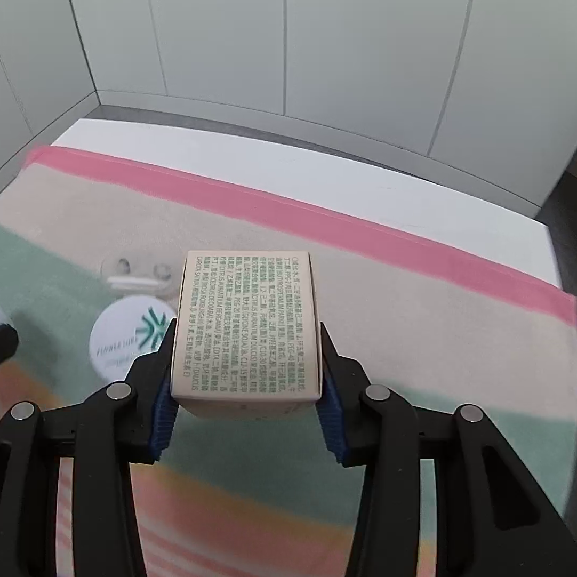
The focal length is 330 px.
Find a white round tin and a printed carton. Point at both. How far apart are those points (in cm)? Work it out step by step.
White round tin: pixel (128, 338), depth ≈ 16.6 cm
Printed carton: pixel (246, 330), depth ≈ 9.3 cm
Offset in the image plane ≈ 6.9 cm
Depth offset = 16.6 - 9.3 = 7.3 cm
Straight-line distance = √(offset in the image plane² + depth offset²) = √(6.9² + 7.3²) = 10.0 cm
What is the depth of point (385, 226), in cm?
22.2
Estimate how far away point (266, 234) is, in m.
0.224
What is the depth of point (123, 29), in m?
0.950
